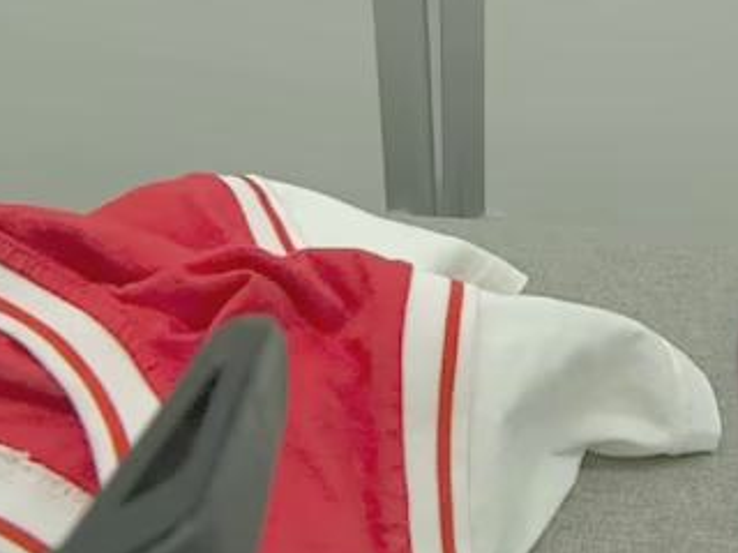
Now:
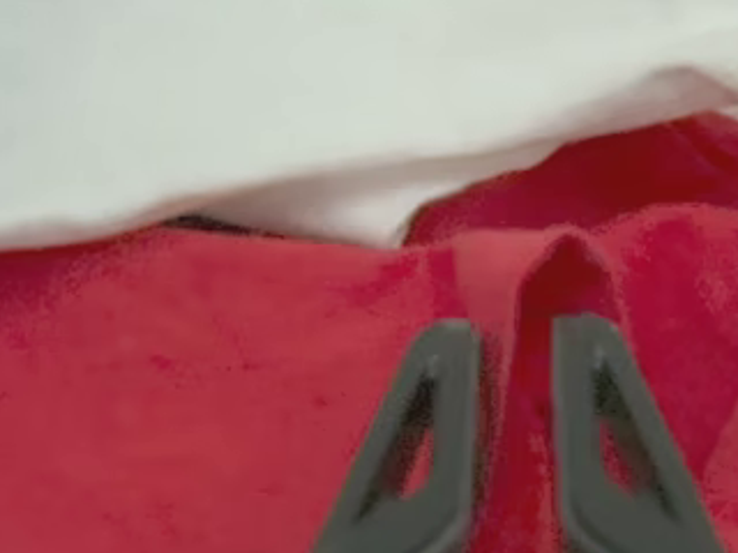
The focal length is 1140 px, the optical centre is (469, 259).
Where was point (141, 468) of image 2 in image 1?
out of view
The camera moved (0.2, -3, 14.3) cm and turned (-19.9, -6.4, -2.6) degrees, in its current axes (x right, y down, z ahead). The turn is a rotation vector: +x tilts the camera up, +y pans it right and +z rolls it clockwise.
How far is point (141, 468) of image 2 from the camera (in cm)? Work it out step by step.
Match in image 1: out of view, so can't triangulate
Depth by eye: about 12.3 cm
